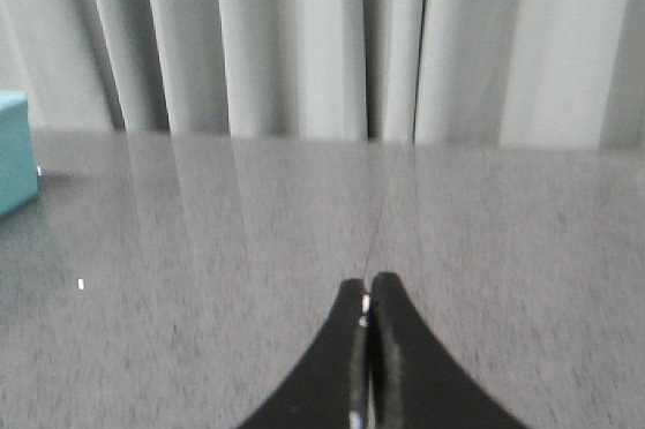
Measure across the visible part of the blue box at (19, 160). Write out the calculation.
Physical size ≈ 10.9 cm
Endpoints: (19, 92), (19, 205)
Size in pixels = 205 − 92 = 113 px
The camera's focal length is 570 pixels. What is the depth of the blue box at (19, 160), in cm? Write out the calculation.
Depth = focal length × physical size / size in pixels = 570 × 10.9 / 113 = 55.0 cm
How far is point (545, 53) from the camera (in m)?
0.680
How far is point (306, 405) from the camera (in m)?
0.071
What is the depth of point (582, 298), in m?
0.413
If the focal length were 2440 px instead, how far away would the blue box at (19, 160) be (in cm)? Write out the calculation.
Depth = focal length × physical size / size in pixels = 2440 × 10.9 / 113 = 235.4 cm
